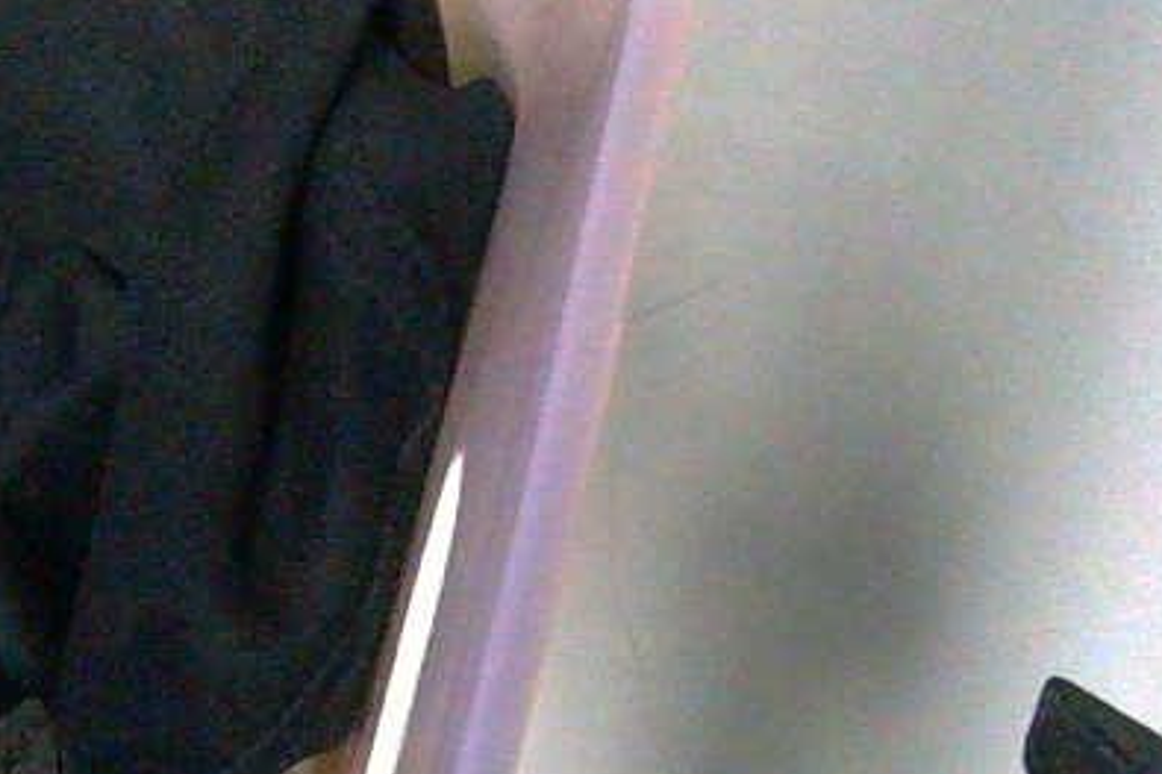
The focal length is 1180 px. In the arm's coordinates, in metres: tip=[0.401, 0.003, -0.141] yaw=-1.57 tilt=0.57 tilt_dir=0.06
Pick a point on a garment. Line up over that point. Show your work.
Garment: pixel (51, 289)
Where the gripper would land: (514, 722)
Gap right in the image ≈ -0.085 m
Gap up in the image ≈ 0.059 m
Image right, in the arm's axes = (cos(yaw), sin(yaw)) = (cos(-1.57), sin(-1.57)) = (0.001, -1.000)
Image up, in the arm's axes = (-sin(yaw), cos(yaw)) = (1.000, 0.001)
Move = gap right × image right + gap up × image up = -0.085 × (0.001, -1.000) + 0.059 × (1.000, 0.001) = (0.059, 0.085) m
New position = tip + move = (0.401, 0.003) + (0.059, 0.085) = (0.460, 0.088) m
Length of the move = √(0.059² + 0.085²) = 0.103 m
Lined up before moving (within 0.02 m)? 0.103 ≥ 0.02, so no
